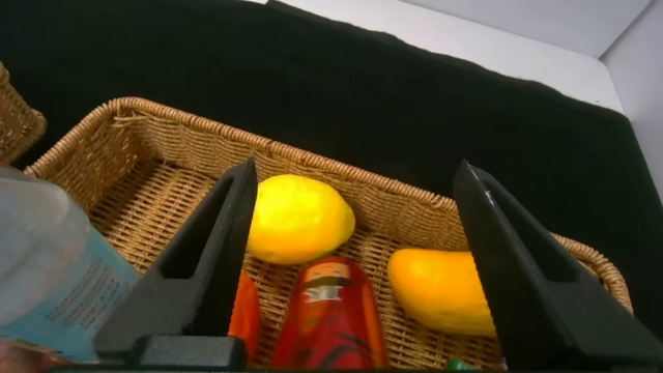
Input: The surface at (297, 252) and the surface at (63, 343): which one is nearer to the camera?
[A] the surface at (297, 252)
[B] the surface at (63, 343)
Output: [B] the surface at (63, 343)
Input: please estimate depth for the surface at (581, 231)
[A] 244.4cm
[B] 67.0cm
[C] 128.0cm
[D] 35.1cm
Output: [D] 35.1cm
Input: I'd like to know the distance between the surface at (571, 286) and the surface at (297, 252).
[A] 29.1cm
[B] 17.7cm
Output: [B] 17.7cm
Input: Say which is nearer to the lens: the surface at (184, 219) or the surface at (500, 233).
[A] the surface at (500, 233)
[B] the surface at (184, 219)
Output: [A] the surface at (500, 233)
